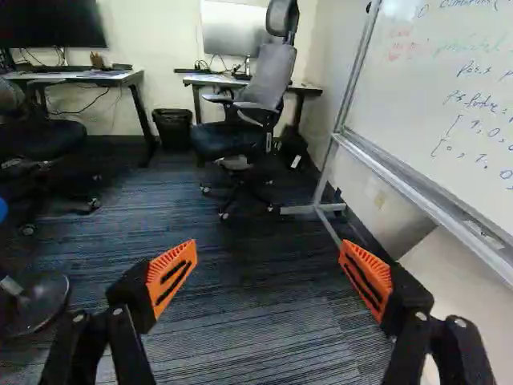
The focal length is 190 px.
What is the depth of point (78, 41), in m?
1.50
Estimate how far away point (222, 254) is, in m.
1.21
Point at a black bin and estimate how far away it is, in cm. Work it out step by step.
Location: (171, 120)
Edges: (172, 109), (172, 151)
Size in pixels = 151 - 109 = 42 px
Real size ~ 44.8 cm
Depth = focal length * real size / size in pixels = 190 * 44.8 / 42 = 202.7 cm
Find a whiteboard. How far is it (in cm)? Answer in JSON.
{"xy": [431, 103], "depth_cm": 60.0}
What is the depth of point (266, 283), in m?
1.09
